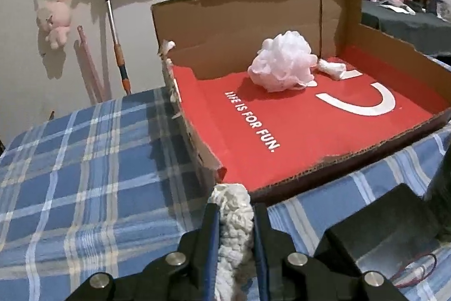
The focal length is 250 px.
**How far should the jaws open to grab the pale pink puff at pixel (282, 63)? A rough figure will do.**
Roughly 3 in.

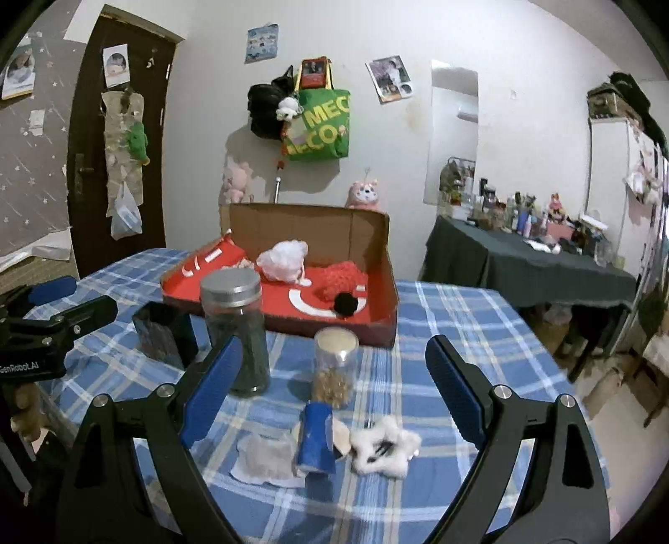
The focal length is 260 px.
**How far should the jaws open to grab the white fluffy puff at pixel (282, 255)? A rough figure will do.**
Roughly 4 in.

